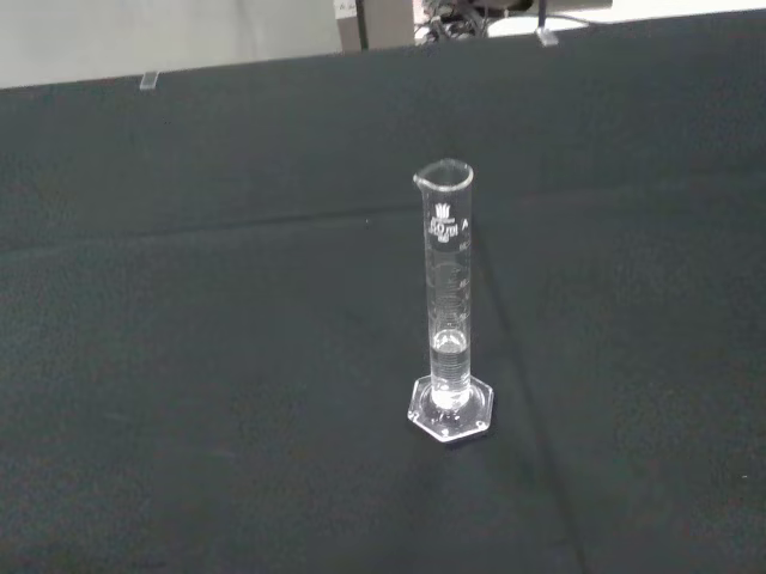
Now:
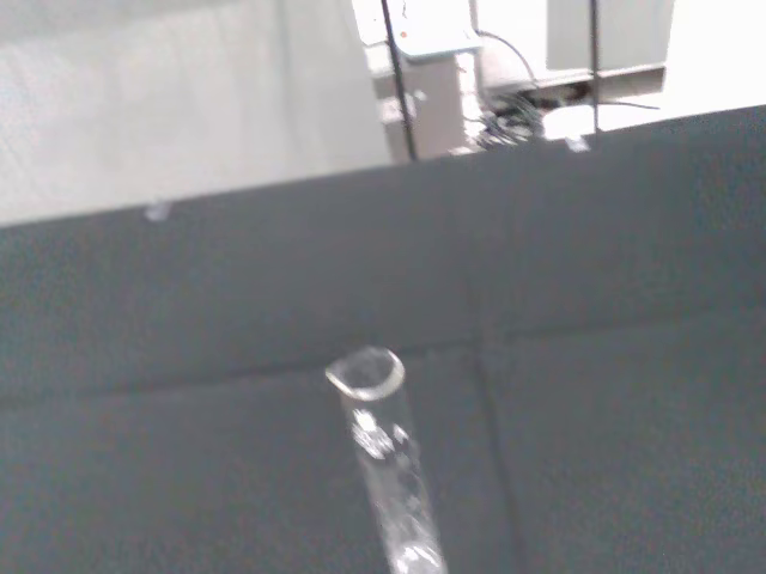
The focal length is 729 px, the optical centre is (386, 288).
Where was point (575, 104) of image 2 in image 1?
[519, 15]
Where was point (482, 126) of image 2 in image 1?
[428, 30]
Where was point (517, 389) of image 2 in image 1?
[506, 238]
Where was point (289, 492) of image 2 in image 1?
[316, 314]
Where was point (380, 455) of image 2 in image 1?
[446, 239]
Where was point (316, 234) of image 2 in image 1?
[311, 107]
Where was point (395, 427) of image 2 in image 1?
[462, 219]
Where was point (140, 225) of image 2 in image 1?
[137, 93]
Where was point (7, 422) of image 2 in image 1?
[39, 259]
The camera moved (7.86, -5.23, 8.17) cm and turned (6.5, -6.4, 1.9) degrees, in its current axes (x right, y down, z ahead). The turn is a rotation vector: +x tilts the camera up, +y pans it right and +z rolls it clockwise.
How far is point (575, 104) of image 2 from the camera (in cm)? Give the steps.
Same point in image 1: (519, 15)
Lens distortion: small
With the camera's turn undone = (519, 15) rotated by (-6.5, 6.4, -1.9) degrees = (591, 95)
Shift in x = 591 − 575 = 16 px
Pixels from centre = 591 − 386 = 205 px
Depth = (focal length × move right − pixels from centre × move ahead) ÷ shift = (729 × 7.86 − 205 × 8.17) ÷ 16 = (5729.94 − 1674.85) ÷ 16 = 4055.09 ÷ 16 = 253.4 cm
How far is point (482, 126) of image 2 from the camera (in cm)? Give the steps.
Same point in image 1: (428, 30)
Lens distortion: small
With the camera's turn undone = (428, 30) rotated by (-6.5, 6.4, -1.9) degrees = (501, 115)
Shift in x = 501 − 482 = 19 px
Pixels from centre = 501 − 386 = 115 px
Depth = (focal length × move right − pixels from centre × move ahead) ÷ shift = (729 × 7.86 − 115 × 8.17) ÷ 19 = (5729.94 − 939.55) ÷ 19 = 4790.39 ÷ 19 = 252.1 cm
